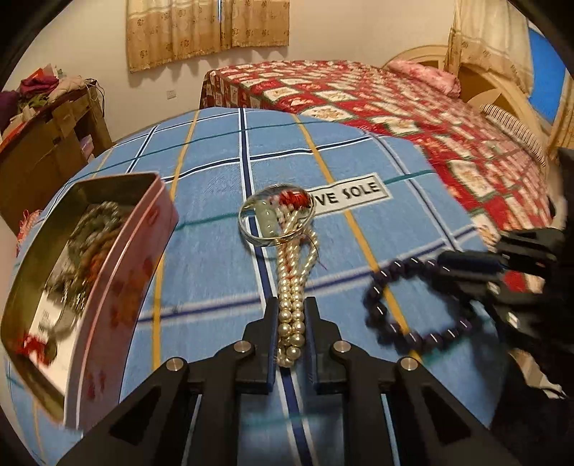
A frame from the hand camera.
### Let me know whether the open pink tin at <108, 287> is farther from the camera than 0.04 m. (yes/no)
yes

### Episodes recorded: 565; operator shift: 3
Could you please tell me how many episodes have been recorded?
565 episodes

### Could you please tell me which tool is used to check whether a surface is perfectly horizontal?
A spirit level

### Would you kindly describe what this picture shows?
A black gripper reaches over a blue striped cloth with a pale beaded necklace, a round ring-like item, a dark beaded loop and an open box on it, with a bed with a red patterned cover behind.

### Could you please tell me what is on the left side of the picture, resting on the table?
It is an open box with a pinkish side, holding what looks like jewellery.

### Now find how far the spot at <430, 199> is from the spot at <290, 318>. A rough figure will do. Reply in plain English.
Around 0.17 m, point to point.

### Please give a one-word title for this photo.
Jewellery

